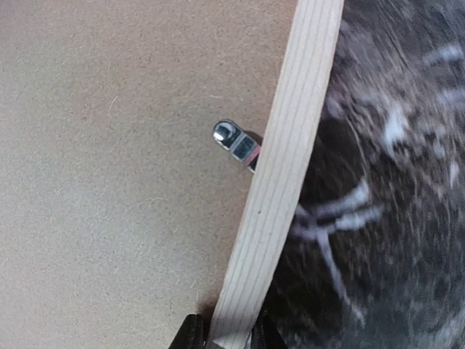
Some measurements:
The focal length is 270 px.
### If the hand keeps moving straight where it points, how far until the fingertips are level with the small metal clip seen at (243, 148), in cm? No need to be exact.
Roughly 2 cm

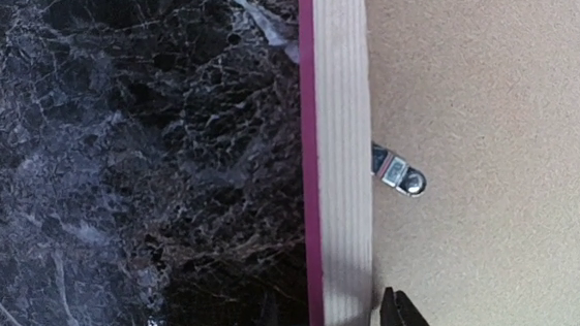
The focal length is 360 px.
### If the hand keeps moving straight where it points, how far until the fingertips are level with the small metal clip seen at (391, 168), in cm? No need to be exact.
Roughly 3 cm

